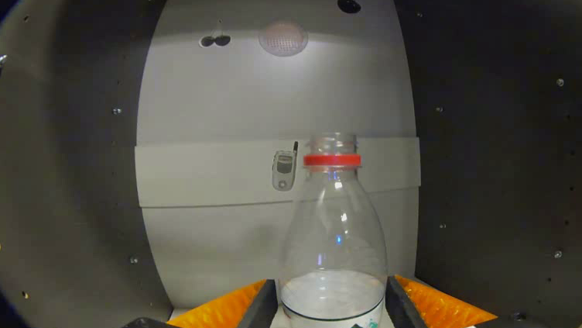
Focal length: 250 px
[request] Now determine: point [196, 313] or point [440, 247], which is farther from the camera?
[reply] Point [440, 247]
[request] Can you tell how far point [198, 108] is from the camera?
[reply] Approx. 26.0 centimeters
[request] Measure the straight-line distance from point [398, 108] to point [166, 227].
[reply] Approx. 34.0 centimeters
